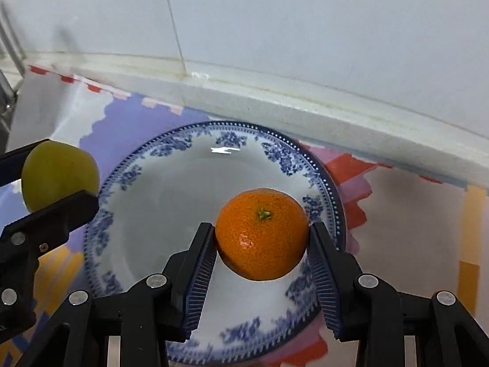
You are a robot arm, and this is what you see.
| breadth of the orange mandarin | 0.038 metres |
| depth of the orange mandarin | 0.101 metres |
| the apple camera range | 0.109 metres |
